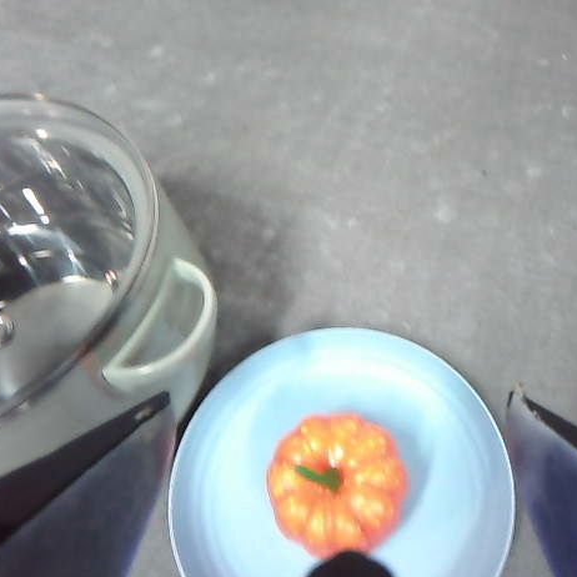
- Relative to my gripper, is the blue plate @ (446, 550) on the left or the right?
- Right, I think.
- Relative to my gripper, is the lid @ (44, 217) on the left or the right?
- Confirmed: left.
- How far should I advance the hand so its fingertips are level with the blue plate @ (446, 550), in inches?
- The blue plate @ (446, 550) is 5.4in ahead.
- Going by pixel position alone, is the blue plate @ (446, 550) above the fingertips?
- No.
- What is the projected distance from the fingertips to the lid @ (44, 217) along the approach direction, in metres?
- Still 0.270m.
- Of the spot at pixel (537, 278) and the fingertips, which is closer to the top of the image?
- The spot at pixel (537, 278) is nearer the top of the image than the fingertips.
